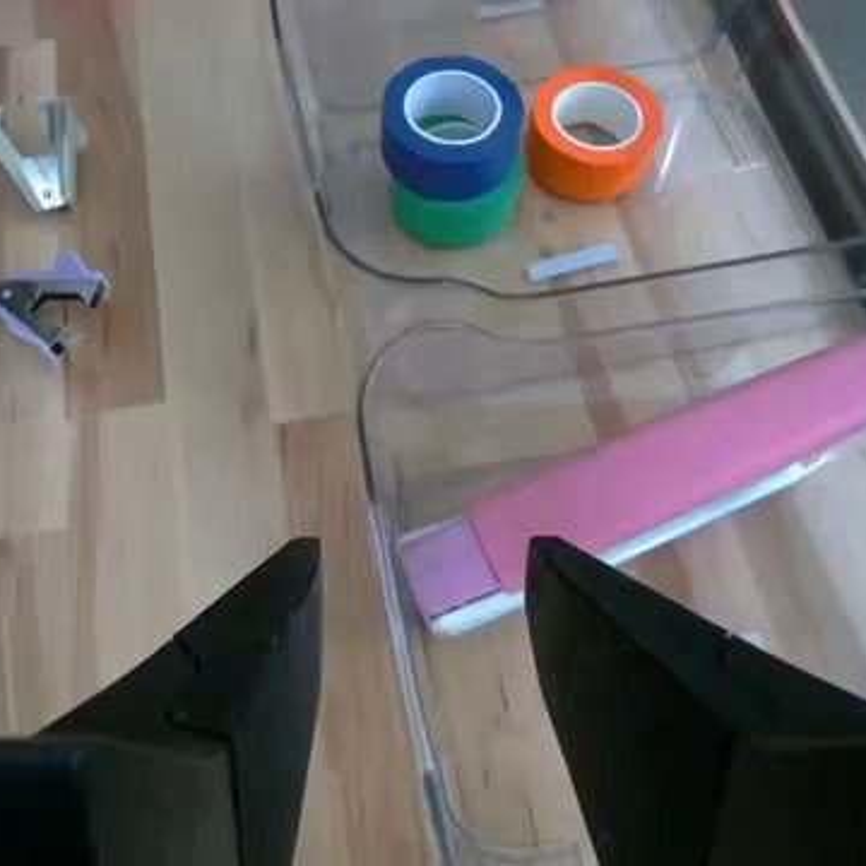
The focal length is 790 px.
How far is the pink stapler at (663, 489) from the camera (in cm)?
25.9
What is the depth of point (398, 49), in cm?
42.2
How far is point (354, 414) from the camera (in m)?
0.34
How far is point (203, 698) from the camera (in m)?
0.06
